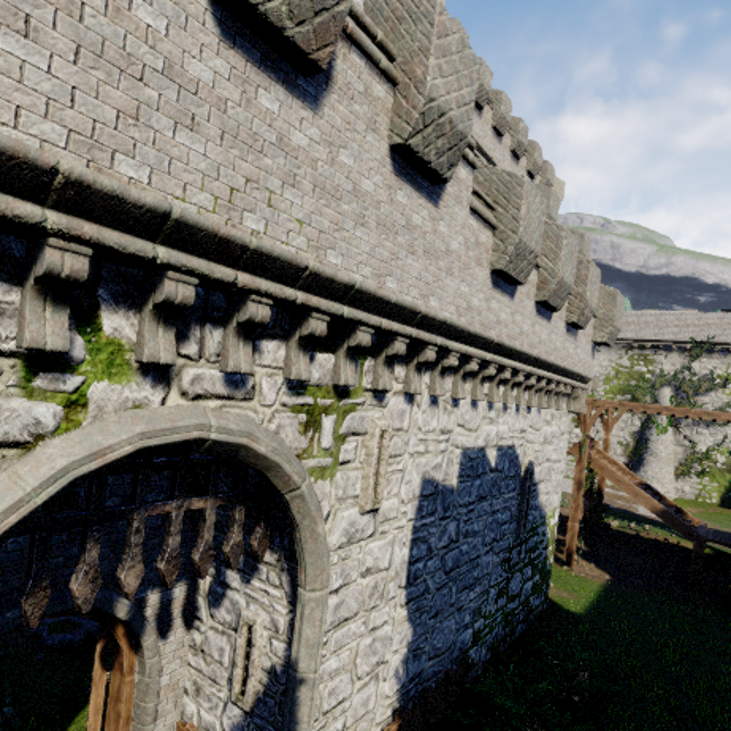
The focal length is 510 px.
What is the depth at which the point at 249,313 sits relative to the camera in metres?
5.25

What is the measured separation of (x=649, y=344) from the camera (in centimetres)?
4774

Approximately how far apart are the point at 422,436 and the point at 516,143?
2658 cm

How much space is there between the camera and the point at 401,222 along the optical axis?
7333mm

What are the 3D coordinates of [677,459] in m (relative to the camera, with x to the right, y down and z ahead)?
(27.15, 8.29, 45.83)

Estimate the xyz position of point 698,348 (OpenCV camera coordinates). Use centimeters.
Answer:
(2844, -138, 4559)

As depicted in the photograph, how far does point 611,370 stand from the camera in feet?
163

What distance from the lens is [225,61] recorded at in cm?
464

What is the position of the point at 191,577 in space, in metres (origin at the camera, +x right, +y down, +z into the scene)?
(-3.00, 3.65, 8.36)

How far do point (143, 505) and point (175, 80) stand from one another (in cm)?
419

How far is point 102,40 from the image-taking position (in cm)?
372

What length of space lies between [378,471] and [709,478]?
4704 centimetres

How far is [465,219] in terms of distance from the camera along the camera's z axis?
9025 mm

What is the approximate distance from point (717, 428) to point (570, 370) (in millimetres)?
37310

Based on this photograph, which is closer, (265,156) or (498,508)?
(265,156)

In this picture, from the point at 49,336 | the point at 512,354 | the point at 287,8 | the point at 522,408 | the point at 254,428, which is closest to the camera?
the point at 49,336

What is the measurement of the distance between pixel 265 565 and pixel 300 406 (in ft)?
9.20

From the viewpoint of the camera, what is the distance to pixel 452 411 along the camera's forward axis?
1052 cm

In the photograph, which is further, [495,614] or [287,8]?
[495,614]

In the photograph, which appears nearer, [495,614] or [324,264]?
[324,264]

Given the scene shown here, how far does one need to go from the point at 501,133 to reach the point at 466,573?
82.6 ft

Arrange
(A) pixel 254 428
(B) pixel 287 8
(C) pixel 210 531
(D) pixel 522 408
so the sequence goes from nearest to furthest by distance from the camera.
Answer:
(B) pixel 287 8
(A) pixel 254 428
(C) pixel 210 531
(D) pixel 522 408

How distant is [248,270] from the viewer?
518cm
